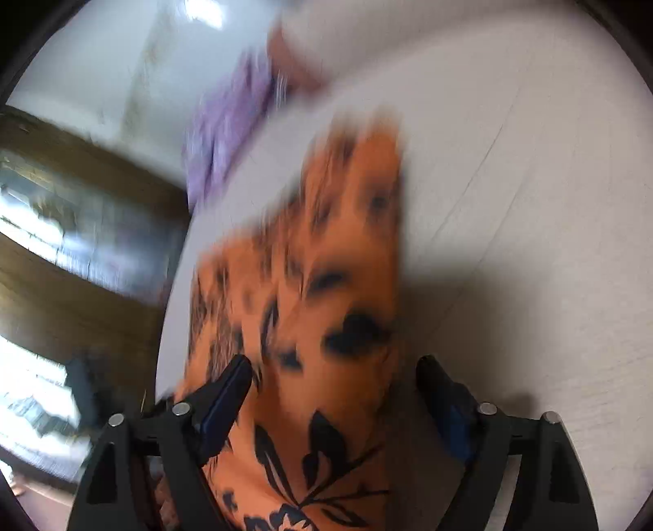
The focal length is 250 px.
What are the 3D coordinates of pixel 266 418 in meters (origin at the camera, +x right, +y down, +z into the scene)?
(-0.030, 0.061, 0.103)

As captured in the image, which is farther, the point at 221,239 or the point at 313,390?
the point at 221,239

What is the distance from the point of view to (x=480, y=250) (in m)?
0.11

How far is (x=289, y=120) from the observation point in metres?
0.42

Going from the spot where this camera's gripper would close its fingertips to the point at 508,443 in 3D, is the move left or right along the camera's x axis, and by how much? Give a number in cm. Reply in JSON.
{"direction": "right", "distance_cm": 5.0}

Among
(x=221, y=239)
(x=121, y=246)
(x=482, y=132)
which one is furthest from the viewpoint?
(x=121, y=246)

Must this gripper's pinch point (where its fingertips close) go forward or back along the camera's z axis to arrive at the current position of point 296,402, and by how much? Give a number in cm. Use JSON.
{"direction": "back", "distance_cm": 3.6}

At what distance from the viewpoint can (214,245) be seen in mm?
428

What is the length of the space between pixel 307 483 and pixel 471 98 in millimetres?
273

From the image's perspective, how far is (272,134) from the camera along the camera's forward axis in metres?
0.44

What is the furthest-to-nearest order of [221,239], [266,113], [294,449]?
[266,113] → [221,239] → [294,449]

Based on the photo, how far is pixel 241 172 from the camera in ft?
1.55

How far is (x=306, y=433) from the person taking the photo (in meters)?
0.09

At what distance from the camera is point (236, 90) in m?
0.43

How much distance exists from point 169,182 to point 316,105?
98.7 cm

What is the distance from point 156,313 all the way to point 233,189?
80.7cm

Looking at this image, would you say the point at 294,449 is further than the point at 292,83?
No

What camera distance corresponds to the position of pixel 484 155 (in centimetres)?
12.2

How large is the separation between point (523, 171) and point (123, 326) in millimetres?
1252

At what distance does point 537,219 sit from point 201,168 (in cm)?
69.1

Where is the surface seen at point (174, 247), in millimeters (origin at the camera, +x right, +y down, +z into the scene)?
(-732, -186, 1018)

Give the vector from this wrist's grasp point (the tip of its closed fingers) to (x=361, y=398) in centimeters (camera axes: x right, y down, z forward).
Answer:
(1.1, 0.5, -4.2)

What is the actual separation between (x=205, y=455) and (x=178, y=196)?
1285 mm

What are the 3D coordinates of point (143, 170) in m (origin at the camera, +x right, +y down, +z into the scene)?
(-0.895, -0.555, 0.862)

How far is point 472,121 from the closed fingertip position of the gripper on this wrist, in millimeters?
189

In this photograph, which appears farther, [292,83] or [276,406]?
[292,83]

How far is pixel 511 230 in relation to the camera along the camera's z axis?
0.10 meters
